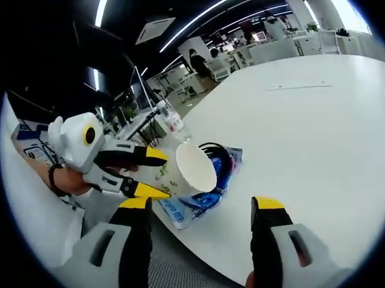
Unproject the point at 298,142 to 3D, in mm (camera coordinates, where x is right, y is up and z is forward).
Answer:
(220, 1, 204)

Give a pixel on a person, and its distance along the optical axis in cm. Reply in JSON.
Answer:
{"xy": [200, 63], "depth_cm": 336.4}

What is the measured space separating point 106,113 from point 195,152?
190.36 inches

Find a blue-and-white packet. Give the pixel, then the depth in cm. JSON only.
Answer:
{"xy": [198, 199], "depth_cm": 23.4}

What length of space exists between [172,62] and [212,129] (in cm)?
525.8

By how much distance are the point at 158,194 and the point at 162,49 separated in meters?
5.431

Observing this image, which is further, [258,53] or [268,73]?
[258,53]

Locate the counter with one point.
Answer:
[314, 138]

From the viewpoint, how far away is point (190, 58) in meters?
3.438

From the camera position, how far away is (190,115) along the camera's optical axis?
0.706 metres

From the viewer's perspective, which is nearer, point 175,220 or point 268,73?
point 175,220

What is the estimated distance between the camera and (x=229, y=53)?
2716 mm

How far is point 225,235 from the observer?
0.167 metres

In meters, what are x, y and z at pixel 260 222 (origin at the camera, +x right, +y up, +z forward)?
(0.045, -0.054, 0.067)

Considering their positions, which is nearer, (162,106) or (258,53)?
(162,106)

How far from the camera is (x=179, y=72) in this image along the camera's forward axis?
14.736 ft

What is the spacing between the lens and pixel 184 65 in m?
4.461

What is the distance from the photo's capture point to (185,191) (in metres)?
0.153

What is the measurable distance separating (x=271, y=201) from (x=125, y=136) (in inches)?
25.01

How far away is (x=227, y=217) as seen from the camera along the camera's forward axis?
192mm
